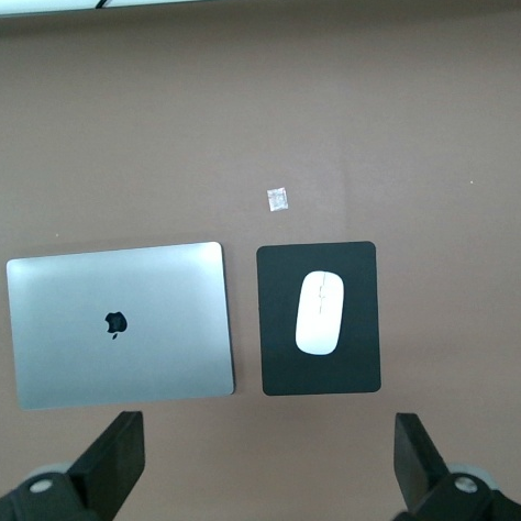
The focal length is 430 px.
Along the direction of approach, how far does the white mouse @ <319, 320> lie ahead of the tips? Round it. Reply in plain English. The forward offset of the white mouse @ <319, 320> from the gripper's fingertips along the tool axis is 40 cm.
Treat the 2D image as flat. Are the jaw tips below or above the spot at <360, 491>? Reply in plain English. The jaw tips appear above the spot at <360, 491> in the 2D image.
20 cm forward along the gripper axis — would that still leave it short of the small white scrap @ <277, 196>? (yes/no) yes
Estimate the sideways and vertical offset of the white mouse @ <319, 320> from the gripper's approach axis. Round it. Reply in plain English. Aligning the claw with the white mouse @ <319, 320> in gripper coordinates takes 4 cm to the right and 5 cm down.
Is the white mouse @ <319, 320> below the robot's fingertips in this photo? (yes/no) No.
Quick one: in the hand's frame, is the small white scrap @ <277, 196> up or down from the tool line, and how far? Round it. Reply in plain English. The TCP, moving up or down in gripper coordinates to center on the small white scrap @ <277, 196>, needs to go 11 cm up.
